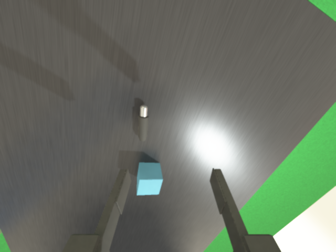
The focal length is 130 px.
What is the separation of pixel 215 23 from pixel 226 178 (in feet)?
0.895

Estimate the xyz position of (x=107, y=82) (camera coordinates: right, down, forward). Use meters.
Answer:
(-0.068, -0.049, 0.145)

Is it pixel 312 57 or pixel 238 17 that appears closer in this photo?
pixel 238 17

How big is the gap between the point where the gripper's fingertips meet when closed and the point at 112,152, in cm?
10.8

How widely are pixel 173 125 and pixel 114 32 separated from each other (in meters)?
0.126

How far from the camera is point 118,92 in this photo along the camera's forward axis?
0.152m

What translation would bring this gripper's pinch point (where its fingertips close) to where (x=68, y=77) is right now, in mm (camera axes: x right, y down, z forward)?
(-107, -98, 13)

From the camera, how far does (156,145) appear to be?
0.200m

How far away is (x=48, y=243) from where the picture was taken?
0.268 metres

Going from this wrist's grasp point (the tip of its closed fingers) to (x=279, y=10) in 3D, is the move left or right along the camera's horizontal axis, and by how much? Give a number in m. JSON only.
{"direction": "right", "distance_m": 0.123}

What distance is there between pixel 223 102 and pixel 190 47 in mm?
88

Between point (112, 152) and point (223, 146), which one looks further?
point (223, 146)

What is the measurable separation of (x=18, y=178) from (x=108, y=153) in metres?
0.129

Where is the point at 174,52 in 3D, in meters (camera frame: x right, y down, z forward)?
(0.007, -0.082, 0.143)

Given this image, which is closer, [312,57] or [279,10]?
[279,10]

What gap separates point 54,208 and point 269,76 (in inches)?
15.86

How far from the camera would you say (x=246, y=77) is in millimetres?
175

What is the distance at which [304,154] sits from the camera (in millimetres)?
1987

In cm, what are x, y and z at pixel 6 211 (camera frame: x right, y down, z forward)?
(-25.8, 13.7, 20.6)

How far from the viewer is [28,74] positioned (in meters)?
0.128

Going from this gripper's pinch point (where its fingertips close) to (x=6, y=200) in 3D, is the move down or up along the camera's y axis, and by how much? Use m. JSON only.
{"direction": "down", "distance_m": 0.066}

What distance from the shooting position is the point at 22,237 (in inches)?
9.57

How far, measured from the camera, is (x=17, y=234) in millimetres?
237

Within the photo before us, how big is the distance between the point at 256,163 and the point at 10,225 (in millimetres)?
471

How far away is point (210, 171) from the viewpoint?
0.840 feet
